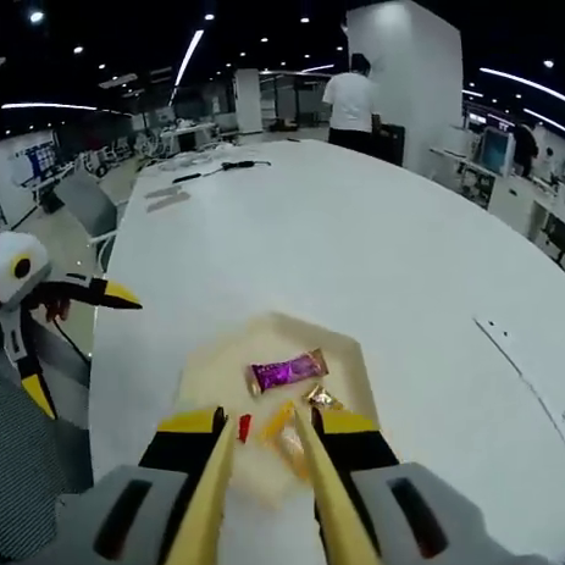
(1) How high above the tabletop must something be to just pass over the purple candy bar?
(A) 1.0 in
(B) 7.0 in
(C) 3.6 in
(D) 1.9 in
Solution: A
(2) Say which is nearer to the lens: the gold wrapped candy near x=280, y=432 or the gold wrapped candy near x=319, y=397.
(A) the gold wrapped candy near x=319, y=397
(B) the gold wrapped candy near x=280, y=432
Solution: B
